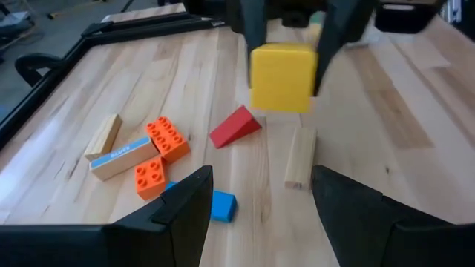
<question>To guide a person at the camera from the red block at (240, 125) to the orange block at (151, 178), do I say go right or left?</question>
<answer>left</answer>
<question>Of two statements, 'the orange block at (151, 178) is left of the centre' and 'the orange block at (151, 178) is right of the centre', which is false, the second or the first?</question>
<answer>the second</answer>
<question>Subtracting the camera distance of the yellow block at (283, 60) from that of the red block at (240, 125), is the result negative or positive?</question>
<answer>positive</answer>
